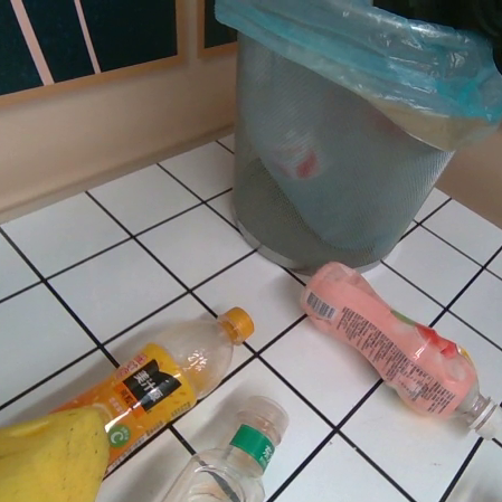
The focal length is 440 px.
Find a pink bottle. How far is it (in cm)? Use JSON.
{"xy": [391, 347], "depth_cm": 38.3}
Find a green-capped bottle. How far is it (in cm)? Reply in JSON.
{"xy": [235, 470], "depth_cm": 34.1}
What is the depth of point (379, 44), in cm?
27.3
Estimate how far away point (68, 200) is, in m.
0.51
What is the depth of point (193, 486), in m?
0.33
